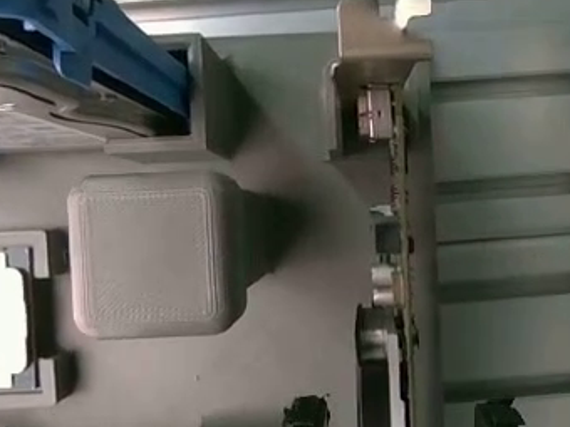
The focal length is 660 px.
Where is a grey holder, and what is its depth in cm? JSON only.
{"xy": [168, 246], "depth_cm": 11.4}
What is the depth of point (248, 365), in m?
0.26
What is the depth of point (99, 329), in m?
0.12
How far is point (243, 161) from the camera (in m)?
0.25
